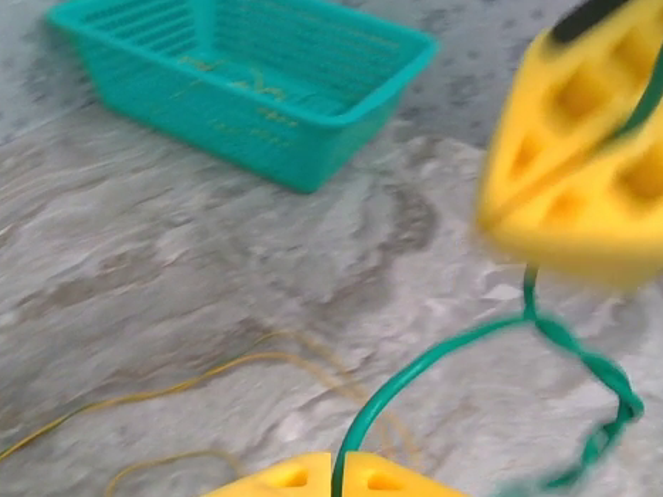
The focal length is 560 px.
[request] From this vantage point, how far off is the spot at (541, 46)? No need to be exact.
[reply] Roughly 112 millimeters.
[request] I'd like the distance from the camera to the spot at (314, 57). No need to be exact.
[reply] Roughly 711 millimeters.
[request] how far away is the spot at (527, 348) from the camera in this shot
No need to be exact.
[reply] Roughly 448 millimeters.
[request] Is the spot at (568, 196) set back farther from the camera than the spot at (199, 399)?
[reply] No.
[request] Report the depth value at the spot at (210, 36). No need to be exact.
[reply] Roughly 759 millimeters.
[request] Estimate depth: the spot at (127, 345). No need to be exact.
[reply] Roughly 399 millimeters.
